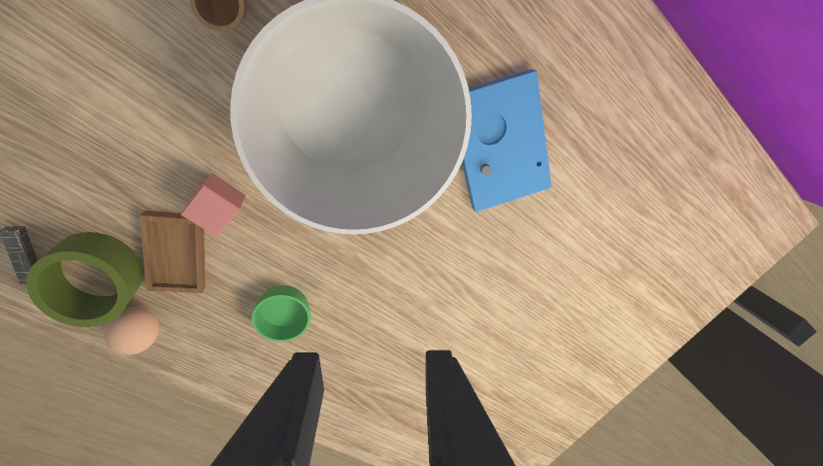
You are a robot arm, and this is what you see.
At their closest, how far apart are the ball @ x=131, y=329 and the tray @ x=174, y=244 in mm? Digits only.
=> 24
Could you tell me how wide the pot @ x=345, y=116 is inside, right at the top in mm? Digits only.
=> 198
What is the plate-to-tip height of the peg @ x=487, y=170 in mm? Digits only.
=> 9
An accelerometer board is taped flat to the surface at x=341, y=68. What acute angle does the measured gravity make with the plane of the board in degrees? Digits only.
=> 90
